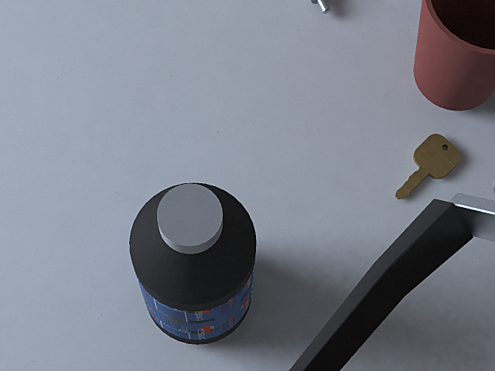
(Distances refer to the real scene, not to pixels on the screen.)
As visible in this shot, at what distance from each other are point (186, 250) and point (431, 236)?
0.148 meters

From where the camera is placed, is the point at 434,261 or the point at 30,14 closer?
the point at 434,261

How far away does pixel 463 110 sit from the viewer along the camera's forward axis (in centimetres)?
65.1

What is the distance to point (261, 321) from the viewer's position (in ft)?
1.983

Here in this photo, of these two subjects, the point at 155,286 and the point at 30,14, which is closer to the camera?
the point at 155,286

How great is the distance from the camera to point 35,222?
2.041 feet

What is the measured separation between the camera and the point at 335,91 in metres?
0.655

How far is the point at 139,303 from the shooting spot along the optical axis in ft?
1.991

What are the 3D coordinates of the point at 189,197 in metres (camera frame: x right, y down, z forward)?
(-0.027, 0.005, 0.472)

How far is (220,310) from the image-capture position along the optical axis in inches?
20.79

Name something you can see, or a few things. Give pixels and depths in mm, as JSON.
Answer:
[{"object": "bottle", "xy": [194, 261], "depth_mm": 484}]

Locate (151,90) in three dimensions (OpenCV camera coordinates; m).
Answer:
(-0.061, -0.060, 0.653)

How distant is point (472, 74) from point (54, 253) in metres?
0.266

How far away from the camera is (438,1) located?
62.0cm

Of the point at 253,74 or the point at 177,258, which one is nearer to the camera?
the point at 177,258

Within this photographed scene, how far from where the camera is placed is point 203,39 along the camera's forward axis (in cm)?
66.5

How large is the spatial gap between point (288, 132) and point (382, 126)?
2.33 inches
